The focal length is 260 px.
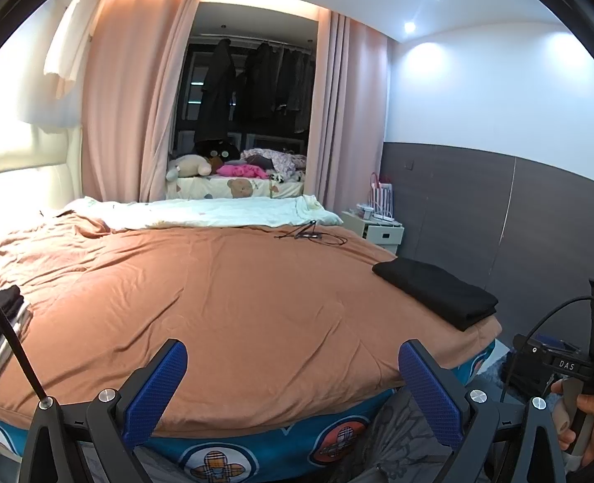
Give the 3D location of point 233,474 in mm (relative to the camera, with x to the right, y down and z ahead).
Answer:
(-120, 438, 326)

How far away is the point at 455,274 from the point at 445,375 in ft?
5.75

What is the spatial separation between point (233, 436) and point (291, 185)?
76.57 inches

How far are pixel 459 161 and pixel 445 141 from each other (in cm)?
21.6

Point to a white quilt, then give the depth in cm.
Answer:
(223, 213), 134.4 cm

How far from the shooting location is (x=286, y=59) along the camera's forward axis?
6.602 ft

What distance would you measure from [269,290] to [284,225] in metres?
0.72

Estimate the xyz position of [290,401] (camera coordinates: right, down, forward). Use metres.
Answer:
(-0.009, 0.237, 0.331)

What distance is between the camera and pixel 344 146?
1.98 meters

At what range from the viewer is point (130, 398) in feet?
0.20

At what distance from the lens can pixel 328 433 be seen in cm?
40.2

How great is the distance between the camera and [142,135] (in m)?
1.48

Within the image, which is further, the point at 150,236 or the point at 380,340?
the point at 150,236

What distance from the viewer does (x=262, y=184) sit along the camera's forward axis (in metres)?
2.01

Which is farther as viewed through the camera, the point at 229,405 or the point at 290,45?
the point at 290,45

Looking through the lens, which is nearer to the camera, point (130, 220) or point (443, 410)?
point (443, 410)

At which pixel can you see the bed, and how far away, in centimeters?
(223, 293), 61.1 centimeters

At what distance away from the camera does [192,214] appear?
126.3 centimetres

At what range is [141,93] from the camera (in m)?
1.34
